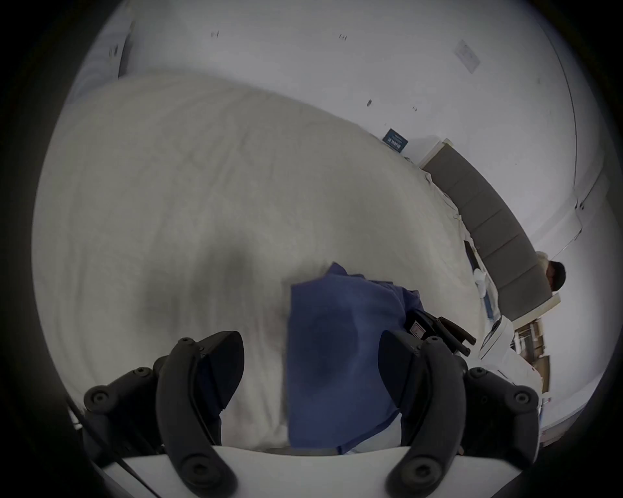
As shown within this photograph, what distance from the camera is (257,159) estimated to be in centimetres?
27.5

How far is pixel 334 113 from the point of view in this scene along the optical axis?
35.02 inches

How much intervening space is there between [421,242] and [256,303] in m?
0.42

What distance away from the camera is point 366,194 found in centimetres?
38.8

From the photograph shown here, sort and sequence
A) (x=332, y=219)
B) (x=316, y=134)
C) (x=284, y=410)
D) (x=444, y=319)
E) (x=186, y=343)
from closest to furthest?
(x=186, y=343), (x=284, y=410), (x=444, y=319), (x=332, y=219), (x=316, y=134)

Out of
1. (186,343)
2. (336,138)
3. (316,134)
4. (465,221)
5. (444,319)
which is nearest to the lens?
(186,343)

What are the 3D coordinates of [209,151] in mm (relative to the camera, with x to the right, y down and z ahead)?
(-163, -156, 235)

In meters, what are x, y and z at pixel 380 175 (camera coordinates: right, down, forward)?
(0.209, -0.226, 0.510)

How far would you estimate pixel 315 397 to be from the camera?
0.14m

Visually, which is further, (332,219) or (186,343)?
(332,219)

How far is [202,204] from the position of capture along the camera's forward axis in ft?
0.61

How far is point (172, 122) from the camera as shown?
0.755ft

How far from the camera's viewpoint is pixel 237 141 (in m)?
0.28

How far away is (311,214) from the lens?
0.866ft

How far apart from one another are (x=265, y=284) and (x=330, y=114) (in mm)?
989

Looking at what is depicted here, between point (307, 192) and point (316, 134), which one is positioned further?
point (316, 134)

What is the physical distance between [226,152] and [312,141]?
9.88 inches

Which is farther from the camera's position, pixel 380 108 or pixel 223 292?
pixel 380 108

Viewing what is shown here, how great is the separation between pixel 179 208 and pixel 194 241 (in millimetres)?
48

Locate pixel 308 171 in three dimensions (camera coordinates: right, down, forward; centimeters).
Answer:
(-0.6, -14.7, 32.5)

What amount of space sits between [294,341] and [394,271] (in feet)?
0.69

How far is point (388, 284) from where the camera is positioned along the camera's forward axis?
0.831 ft

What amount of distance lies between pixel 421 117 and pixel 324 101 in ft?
2.15
